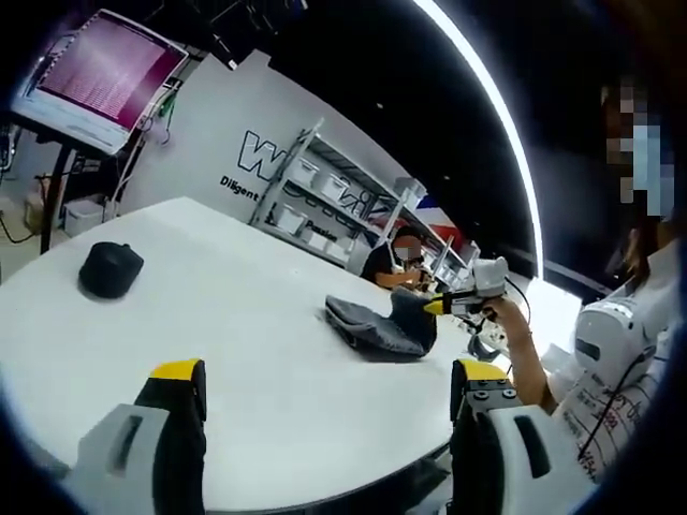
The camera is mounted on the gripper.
Say the depth of the spot at pixel column 281, row 178. Give it in metres. Answer in a sentence. Answer: The spot at pixel column 281, row 178 sits about 2.53 metres away.
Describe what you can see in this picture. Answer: A wide-angle view shows a white table with a small black object and a dark grey fabric-like item on it, a person at the right using a handheld gripper with yellow tips, and a screen, shelves and another person in the background.
Of the spot at pixel column 455, row 255 and the point at column 215, row 354, is the latter farther from the camera? Answer: No
I'd like the distance from the camera to the spot at pixel column 264, row 133. Give it in metres. Tell me briefly. Answer: Roughly 2.37 metres from the viewpoint.
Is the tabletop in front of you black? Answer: No, the tabletop is white.
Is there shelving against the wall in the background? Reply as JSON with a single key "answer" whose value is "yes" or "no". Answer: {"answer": "yes"}
